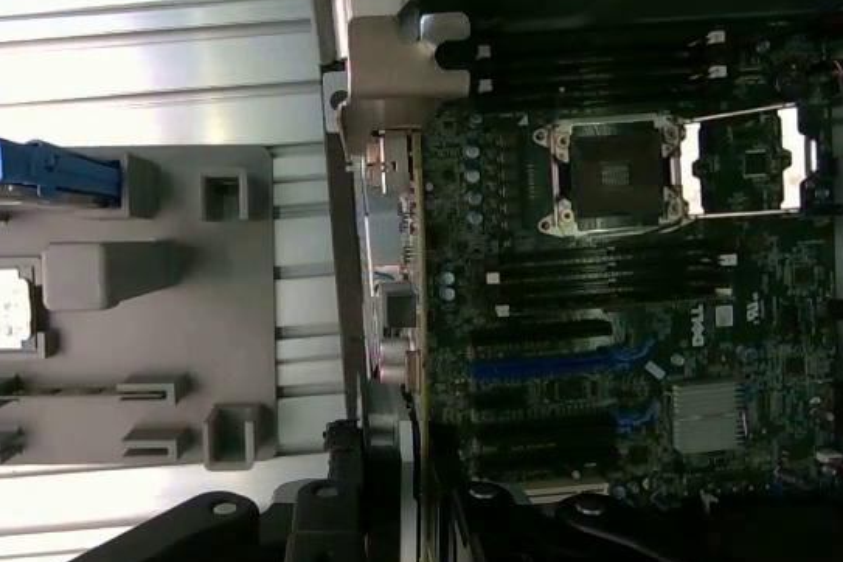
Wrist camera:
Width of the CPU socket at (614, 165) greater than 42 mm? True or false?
True
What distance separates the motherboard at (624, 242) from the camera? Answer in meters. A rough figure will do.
0.38
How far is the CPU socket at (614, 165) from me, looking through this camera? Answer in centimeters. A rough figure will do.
38
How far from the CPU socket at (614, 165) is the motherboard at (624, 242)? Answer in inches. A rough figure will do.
2
